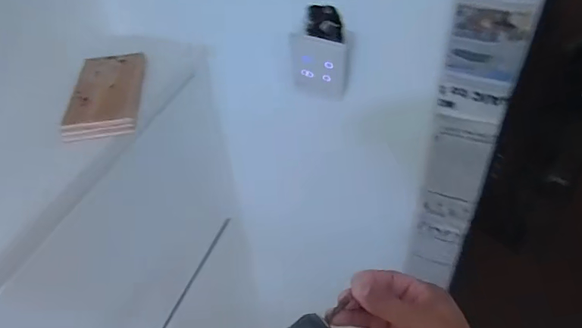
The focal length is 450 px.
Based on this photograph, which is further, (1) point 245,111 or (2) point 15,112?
(1) point 245,111

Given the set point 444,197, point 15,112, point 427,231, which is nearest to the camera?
point 15,112

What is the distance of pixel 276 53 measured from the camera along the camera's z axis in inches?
34.23

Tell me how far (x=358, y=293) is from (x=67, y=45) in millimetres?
599

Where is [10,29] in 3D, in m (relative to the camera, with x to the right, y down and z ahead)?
(-0.393, -0.188, 0.639)

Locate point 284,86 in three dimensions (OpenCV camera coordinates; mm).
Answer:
(-12, -151, 873)

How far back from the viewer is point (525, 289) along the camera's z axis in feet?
6.004

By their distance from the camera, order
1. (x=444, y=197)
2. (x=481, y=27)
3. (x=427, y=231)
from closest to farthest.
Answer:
1. (x=481, y=27)
2. (x=444, y=197)
3. (x=427, y=231)

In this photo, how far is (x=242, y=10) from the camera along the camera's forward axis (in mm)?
841

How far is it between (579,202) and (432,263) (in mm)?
1080

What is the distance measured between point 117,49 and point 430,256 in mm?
720

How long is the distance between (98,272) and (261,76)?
45.1 cm

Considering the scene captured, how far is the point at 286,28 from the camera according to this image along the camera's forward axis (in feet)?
2.823

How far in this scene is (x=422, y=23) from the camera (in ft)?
2.609

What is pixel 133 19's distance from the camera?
782 mm

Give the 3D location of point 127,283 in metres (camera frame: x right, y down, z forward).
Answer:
(-0.274, 0.201, 0.759)

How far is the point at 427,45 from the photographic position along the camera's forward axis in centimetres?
79.8

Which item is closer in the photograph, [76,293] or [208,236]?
[76,293]

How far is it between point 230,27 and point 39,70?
33.4 centimetres

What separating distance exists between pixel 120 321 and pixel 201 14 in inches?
21.96

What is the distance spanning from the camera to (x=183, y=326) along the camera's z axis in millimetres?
881

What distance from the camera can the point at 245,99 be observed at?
0.886 metres
